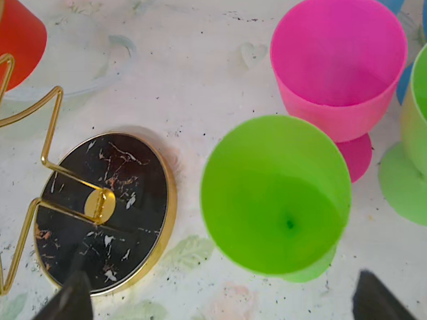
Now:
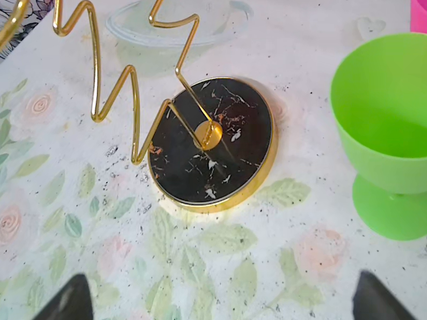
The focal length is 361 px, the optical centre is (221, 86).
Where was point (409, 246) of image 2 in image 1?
[311, 286]
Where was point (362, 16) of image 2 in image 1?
[245, 42]
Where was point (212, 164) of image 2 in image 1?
[109, 239]
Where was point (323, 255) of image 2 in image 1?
[234, 316]
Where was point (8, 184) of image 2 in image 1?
out of view
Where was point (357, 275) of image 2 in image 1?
out of view
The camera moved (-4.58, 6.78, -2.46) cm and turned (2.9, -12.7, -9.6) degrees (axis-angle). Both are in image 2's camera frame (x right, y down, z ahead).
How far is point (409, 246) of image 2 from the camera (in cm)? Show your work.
Same point in image 1: (311, 286)
Lens distortion: small, but non-square pixels can throw off triangulation
Depth ≈ 31.1 cm
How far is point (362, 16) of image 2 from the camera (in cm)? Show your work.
Same point in image 1: (245, 42)
Lens distortion: small, but non-square pixels can throw off triangulation
Depth ≈ 45.8 cm
